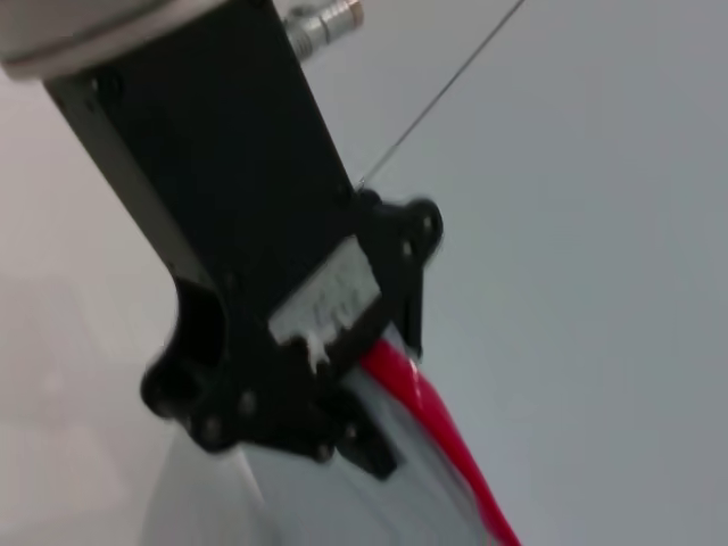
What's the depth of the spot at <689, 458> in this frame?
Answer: The spot at <689, 458> is at a depth of 0.364 metres.
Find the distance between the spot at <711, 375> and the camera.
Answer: The depth of the spot at <711, 375> is 0.359 metres.
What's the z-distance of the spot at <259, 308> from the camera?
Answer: The spot at <259, 308> has a depth from the camera of 0.116 metres.
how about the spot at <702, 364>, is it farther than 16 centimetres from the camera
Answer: yes
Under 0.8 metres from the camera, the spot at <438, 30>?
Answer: yes
